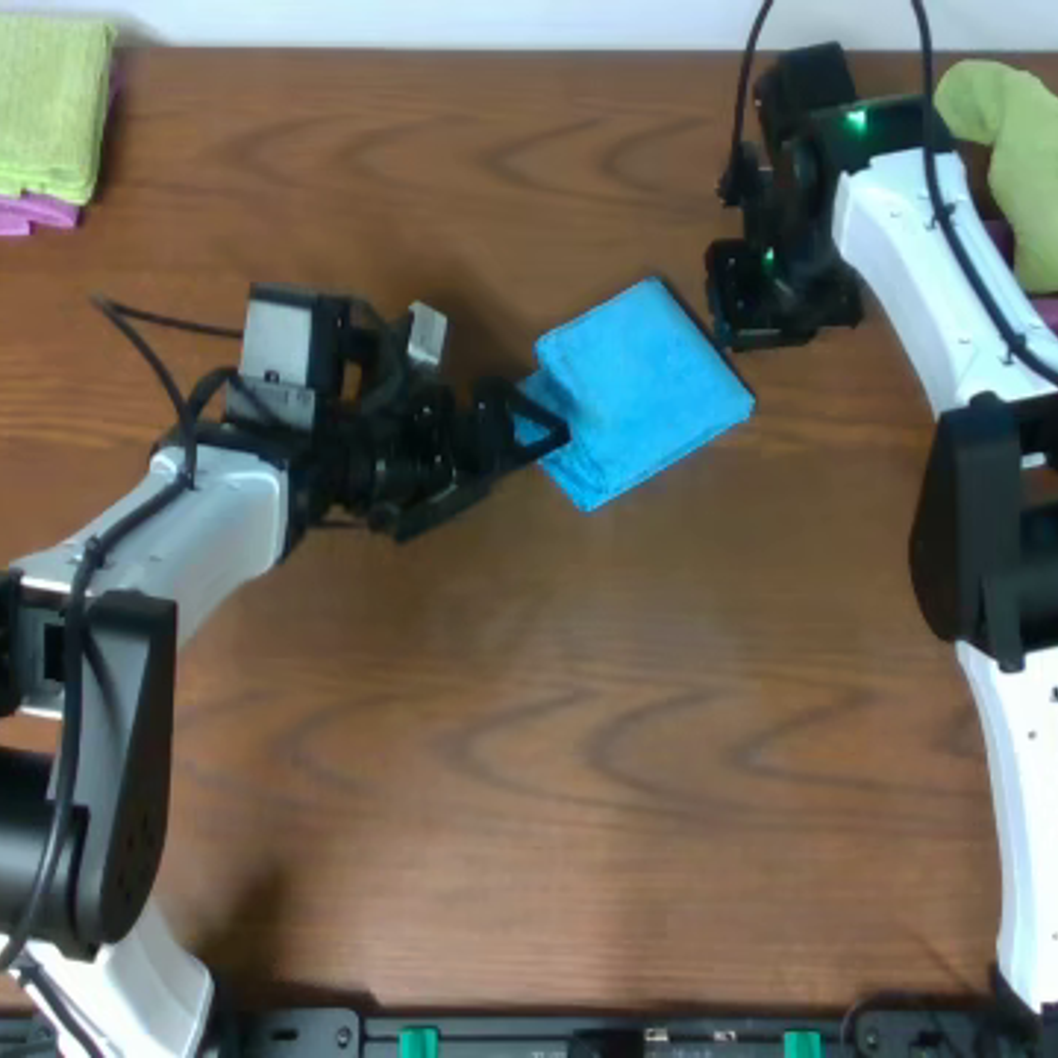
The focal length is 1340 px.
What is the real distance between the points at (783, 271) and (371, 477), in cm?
29.0
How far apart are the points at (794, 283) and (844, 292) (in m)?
0.072
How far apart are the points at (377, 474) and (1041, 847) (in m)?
0.413
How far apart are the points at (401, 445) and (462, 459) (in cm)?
3.8
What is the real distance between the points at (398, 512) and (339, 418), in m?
0.080
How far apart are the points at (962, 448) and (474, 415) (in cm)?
31.8
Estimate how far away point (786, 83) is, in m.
0.811
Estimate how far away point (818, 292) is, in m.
0.851
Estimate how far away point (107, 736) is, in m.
0.470
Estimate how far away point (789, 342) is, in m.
0.912
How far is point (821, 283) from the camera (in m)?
0.849
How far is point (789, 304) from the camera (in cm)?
87.0
